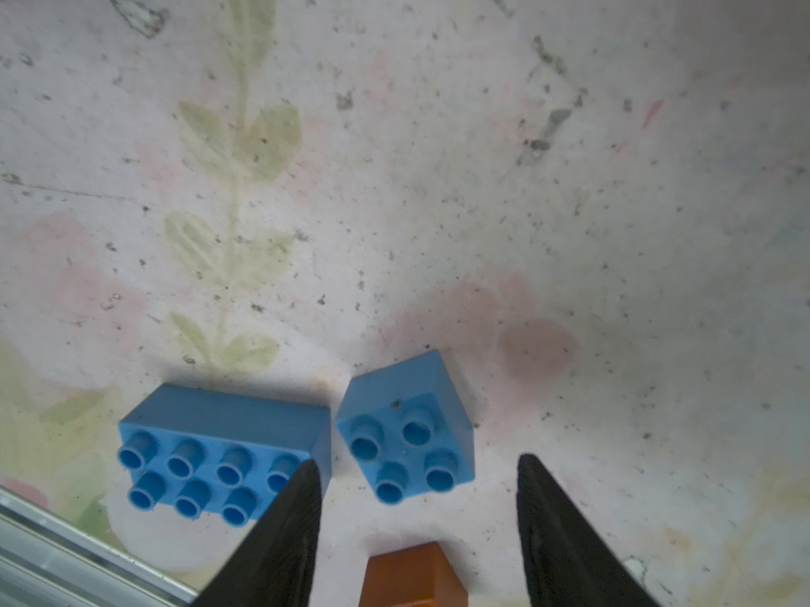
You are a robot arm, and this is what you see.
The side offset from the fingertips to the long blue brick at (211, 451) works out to 6.5 cm to the left.
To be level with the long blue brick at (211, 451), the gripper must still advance 1.8 cm.
